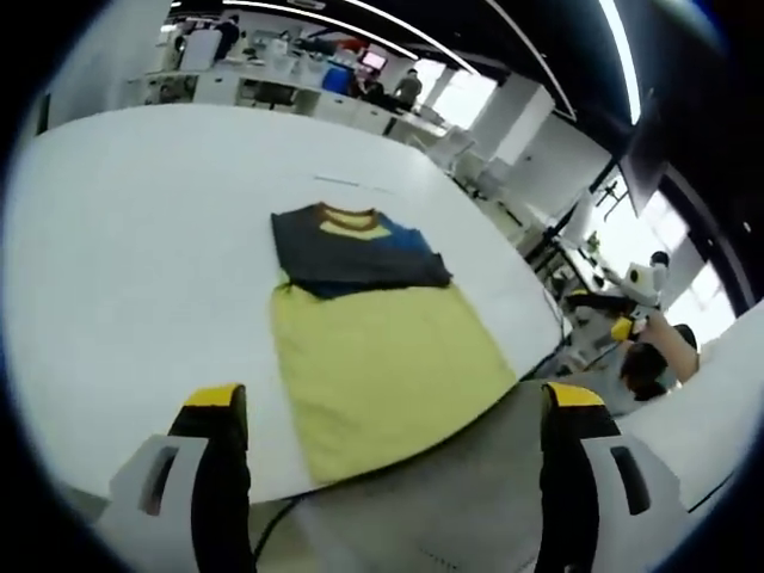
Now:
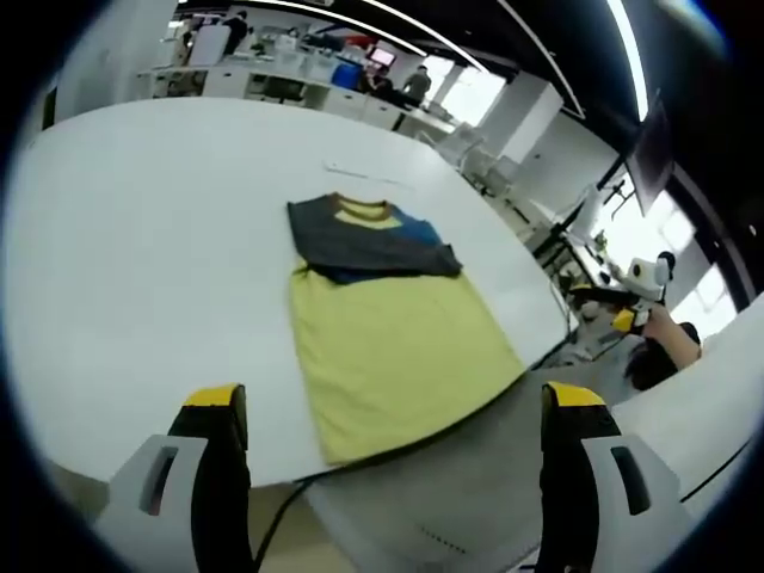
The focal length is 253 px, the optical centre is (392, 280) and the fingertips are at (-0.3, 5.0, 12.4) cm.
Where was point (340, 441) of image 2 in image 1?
[327, 459]
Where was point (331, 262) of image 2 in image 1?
[315, 275]
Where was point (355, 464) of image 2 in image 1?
[343, 483]
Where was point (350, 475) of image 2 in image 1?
[339, 492]
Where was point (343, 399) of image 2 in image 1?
[328, 417]
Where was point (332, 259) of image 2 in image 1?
[316, 273]
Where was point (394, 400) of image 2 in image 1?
[382, 417]
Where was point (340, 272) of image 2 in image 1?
[325, 286]
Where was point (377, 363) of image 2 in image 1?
[364, 380]
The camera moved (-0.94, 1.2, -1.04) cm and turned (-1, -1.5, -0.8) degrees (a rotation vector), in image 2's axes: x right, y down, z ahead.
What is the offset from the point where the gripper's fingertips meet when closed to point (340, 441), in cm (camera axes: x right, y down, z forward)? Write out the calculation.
In image 1: (327, 459)
Lens distortion: too large to triangulate
Depth ≈ 20.8 cm
Right of the camera ≈ -5.1 cm
Down from the camera ≈ 15.7 cm
From the fingertips = (right, down, depth) - fingertips = (-5.1, 15.7, 20.8) - (-0.3, 5.0, 12.4) = (-4.8, 10.7, 8.4) cm
Would closing now pinch that exact spot? no
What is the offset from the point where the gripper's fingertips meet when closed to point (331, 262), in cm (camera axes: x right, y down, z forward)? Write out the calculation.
In image 1: (315, 275)
Lens distortion: small
Corrected for the turn = (315, 275) rotated by (1, 1.5, 0.8) degrees = (322, 270)
Parallax in x = 322 - 331 = -9 px, too small to triangulate
Depth ≈ 35.0 cm
Right of the camera ≈ -8.7 cm
Down from the camera ≈ -2.6 cm
From the fingertips = (right, down, depth) - fingertips = (-8.7, -2.6, 35.0) - (-0.3, 5.0, 12.4) = (-8.4, -7.6, 22.6) cm
Would closing now pinch that exact spot? no
